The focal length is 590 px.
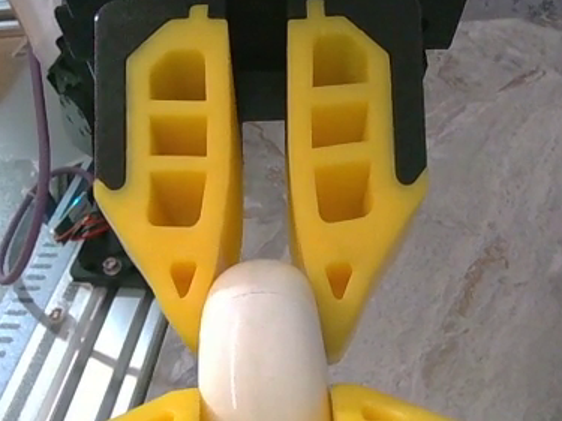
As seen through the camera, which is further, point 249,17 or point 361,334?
point 361,334

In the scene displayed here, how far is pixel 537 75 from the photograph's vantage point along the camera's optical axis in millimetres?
529

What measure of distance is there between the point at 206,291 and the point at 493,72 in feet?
1.655

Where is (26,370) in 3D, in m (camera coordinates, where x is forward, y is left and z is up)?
(0.383, 0.169, -0.106)

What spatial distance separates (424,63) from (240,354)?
68mm

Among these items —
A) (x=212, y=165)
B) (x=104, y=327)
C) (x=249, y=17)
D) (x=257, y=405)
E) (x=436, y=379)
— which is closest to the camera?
(x=257, y=405)

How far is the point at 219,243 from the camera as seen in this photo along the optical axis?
0.106 m

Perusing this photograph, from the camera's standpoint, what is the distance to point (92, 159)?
53.8 cm

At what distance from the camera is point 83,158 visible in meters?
0.542

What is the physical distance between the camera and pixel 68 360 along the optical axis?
38.4 cm

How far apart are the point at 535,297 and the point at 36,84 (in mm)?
357

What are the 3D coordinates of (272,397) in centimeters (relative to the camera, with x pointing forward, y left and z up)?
(8.2, 0.1, -2.6)

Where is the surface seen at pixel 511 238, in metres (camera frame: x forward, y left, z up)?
(0.403, -0.157, -0.019)

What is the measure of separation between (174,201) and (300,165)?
0.025m

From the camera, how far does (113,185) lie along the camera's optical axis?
10.7cm

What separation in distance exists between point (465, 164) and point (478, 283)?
4.60 inches

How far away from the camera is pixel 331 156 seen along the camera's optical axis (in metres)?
0.109

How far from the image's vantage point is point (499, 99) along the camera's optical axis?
0.513m

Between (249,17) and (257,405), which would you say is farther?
(249,17)

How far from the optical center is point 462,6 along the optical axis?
0.472 feet

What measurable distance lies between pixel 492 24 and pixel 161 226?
0.583 metres

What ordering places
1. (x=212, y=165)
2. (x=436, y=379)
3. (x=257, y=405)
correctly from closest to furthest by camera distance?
1. (x=257, y=405)
2. (x=212, y=165)
3. (x=436, y=379)
